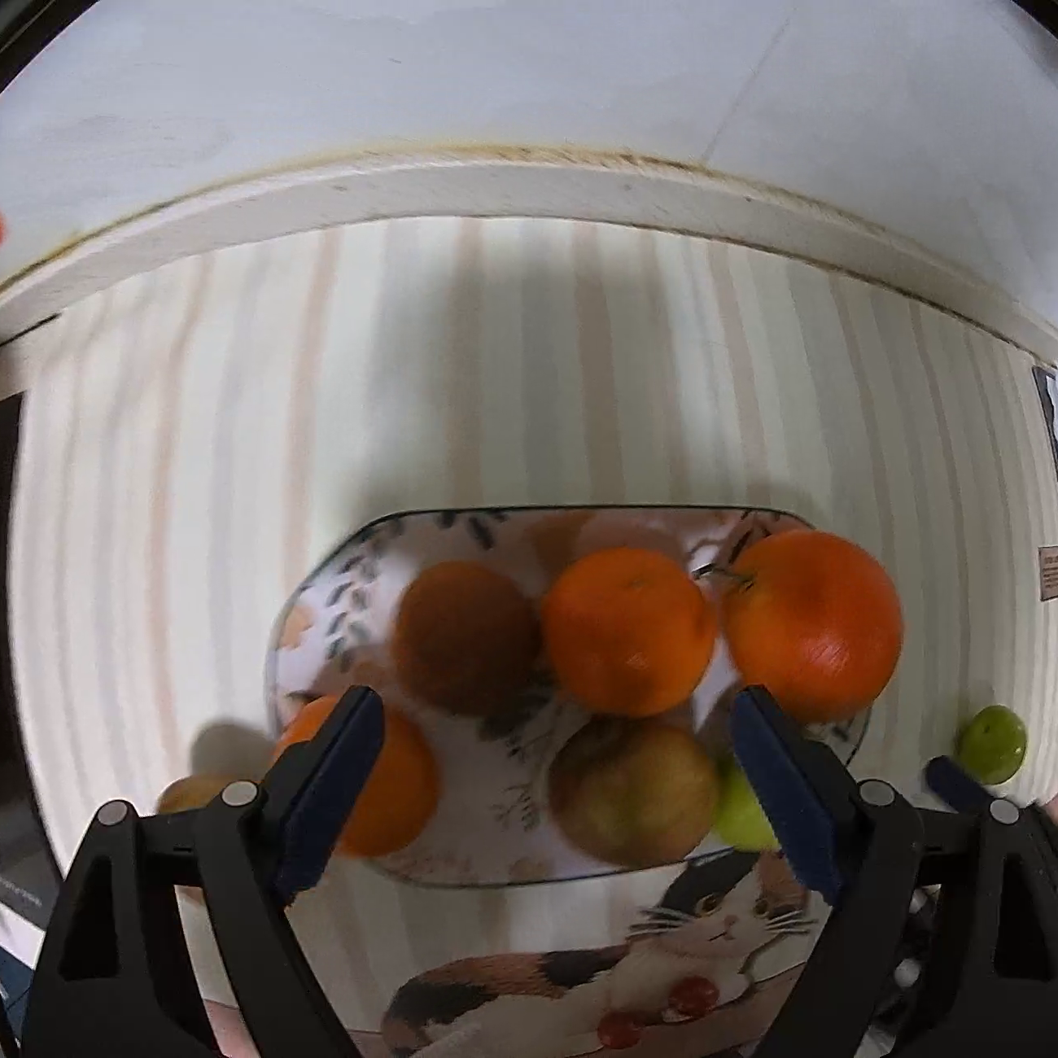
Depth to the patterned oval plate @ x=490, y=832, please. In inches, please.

Around 7.6 in.

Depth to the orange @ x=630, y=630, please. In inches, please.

Around 6.3 in.

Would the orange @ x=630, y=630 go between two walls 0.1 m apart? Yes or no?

Yes

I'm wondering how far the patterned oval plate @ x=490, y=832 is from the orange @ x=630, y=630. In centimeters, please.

Approximately 11.5 cm.

